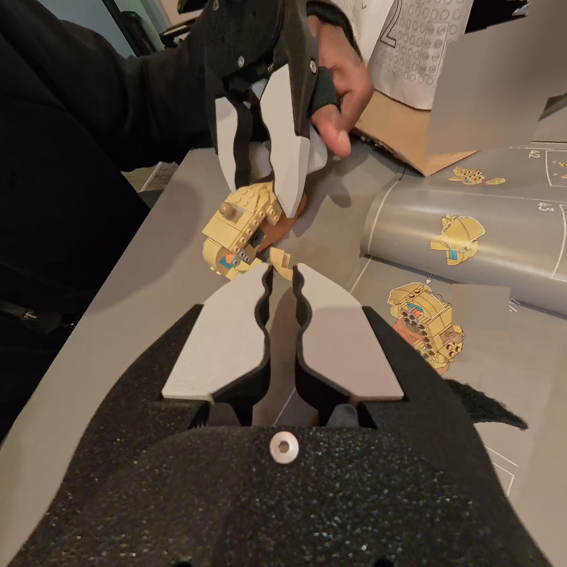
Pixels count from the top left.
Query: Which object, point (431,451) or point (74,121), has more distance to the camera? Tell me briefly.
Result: Point (74,121), by depth.
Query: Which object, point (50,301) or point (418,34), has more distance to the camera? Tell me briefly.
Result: Point (50,301), by depth.
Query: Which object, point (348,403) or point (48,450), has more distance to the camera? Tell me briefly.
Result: Point (48,450), by depth.
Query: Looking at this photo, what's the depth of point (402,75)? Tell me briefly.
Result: Close to 24.3cm.
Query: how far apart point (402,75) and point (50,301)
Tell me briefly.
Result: About 44.2cm apart.
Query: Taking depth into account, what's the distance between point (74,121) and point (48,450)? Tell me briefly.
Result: 33.2cm or so.
